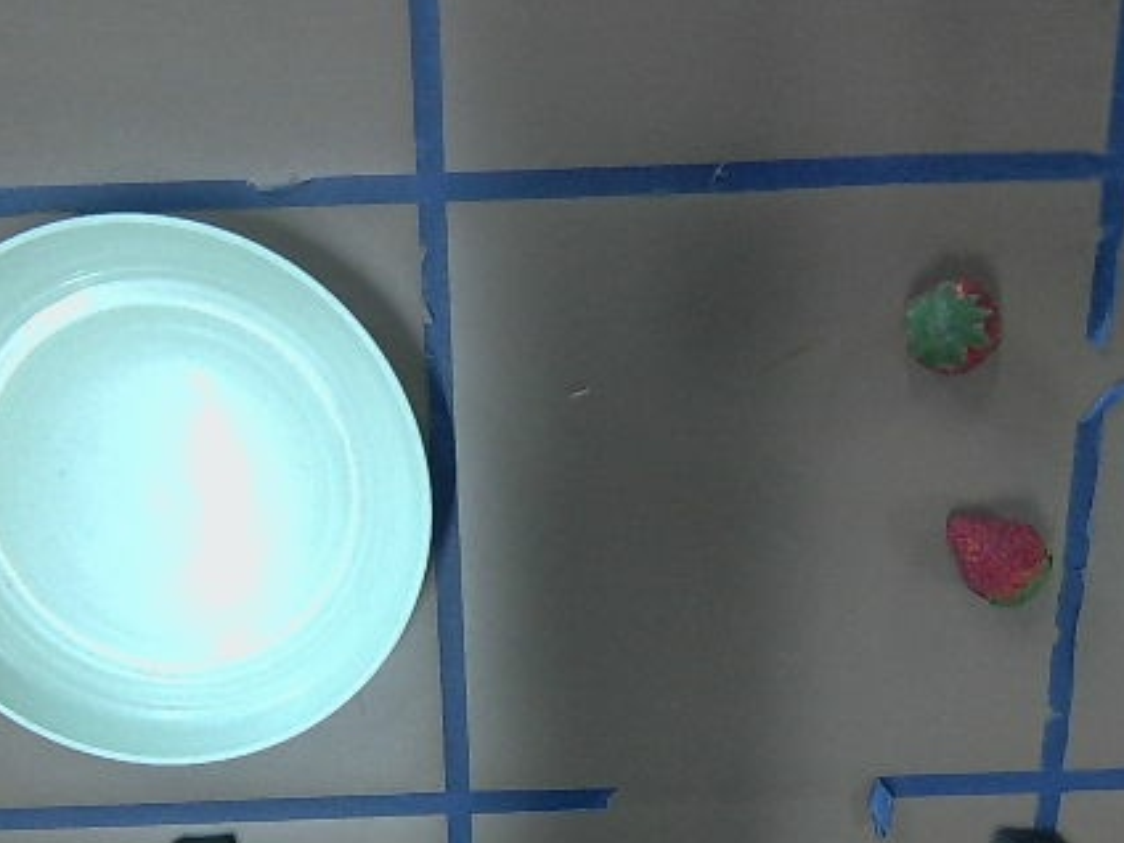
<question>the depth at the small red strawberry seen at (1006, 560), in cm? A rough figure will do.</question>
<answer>It's 45 centimetres away.</answer>
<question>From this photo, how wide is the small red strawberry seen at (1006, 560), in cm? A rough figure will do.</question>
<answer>The small red strawberry seen at (1006, 560): about 3 centimetres.</answer>
